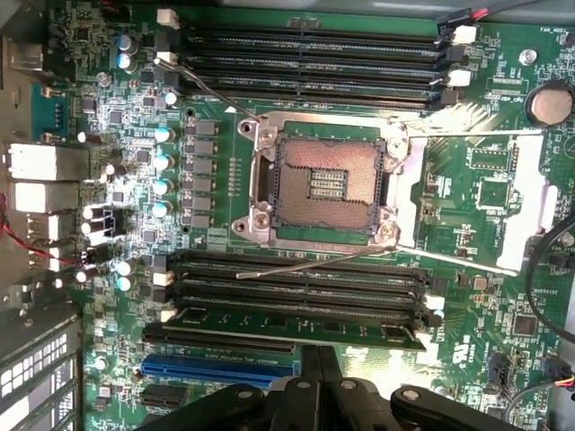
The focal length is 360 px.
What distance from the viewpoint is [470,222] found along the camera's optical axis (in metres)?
0.198

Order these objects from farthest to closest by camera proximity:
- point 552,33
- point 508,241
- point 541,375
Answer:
1. point 541,375
2. point 552,33
3. point 508,241

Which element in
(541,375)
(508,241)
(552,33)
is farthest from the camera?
(541,375)

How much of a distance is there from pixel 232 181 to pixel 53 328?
129mm

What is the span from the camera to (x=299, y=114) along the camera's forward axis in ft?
0.641

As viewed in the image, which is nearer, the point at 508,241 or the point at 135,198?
the point at 508,241

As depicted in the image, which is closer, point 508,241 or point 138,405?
point 508,241

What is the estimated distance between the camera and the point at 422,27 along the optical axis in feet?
0.603

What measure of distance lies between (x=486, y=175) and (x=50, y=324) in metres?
0.256

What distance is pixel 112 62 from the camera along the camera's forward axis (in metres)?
0.197

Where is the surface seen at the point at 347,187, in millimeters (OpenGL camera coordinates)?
(34, 18, -198)

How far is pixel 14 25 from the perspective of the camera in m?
0.174

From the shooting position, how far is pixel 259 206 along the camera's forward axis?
200mm

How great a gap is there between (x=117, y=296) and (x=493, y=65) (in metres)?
0.252

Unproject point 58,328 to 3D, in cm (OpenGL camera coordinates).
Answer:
(-12.9, -6.2, -19.8)

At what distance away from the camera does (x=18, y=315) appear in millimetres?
193

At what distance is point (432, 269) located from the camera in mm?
203

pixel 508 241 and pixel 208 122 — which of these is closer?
pixel 508 241

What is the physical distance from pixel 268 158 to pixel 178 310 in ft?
0.328

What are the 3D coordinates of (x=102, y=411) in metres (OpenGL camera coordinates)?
(-0.118, -0.123, -0.224)

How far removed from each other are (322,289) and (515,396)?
0.132 metres

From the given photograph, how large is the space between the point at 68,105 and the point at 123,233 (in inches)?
3.15

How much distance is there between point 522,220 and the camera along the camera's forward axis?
147mm
